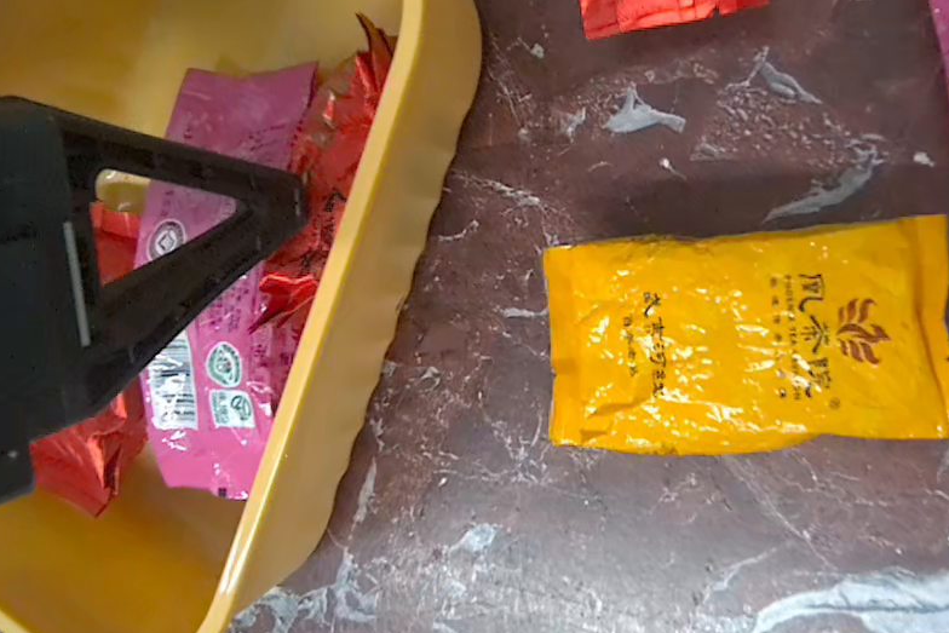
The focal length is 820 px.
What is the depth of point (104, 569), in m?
0.284
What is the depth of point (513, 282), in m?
0.274
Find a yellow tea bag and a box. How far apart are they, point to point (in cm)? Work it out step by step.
Yellow tea bag: pixel (754, 333), depth ≈ 21.4 cm
Box: pixel (440, 42), depth ≈ 23.1 cm
Offset across the image ≈ 11.3 cm
Depth offset = 23.1 - 21.4 = 1.7 cm
Total distance = √(offset across the image² + depth offset²) = √(11.3² + 1.7²) = 11.4 cm
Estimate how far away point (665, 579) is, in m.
0.256
